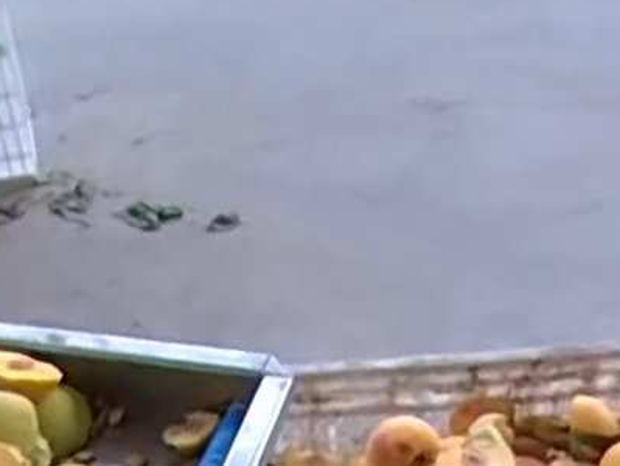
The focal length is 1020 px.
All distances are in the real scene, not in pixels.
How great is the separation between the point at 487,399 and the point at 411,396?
0.234ft

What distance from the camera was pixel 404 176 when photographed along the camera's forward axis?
1.583m

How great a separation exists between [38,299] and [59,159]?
0.337 metres

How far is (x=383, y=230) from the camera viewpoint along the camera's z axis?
160.4cm

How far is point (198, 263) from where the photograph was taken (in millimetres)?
1554

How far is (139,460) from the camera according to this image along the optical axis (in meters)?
0.679

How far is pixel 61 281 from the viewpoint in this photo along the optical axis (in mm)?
1540

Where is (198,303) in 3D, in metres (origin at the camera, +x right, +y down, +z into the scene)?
(-0.174, 0.111, 1.583)

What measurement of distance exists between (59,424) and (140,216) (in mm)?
874

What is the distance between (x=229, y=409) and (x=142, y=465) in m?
0.069

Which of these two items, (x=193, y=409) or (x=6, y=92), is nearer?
(x=193, y=409)

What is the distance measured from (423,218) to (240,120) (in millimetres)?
330

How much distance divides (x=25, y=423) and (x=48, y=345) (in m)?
0.096

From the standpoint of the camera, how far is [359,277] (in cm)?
162.5

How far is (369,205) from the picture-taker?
1592 mm

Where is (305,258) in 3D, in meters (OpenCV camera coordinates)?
(-0.007, 0.041, 1.617)

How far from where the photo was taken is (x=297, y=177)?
1600 mm

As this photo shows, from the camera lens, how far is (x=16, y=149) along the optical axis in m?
1.628

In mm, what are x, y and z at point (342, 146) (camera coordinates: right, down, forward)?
(51, -134, 1583)
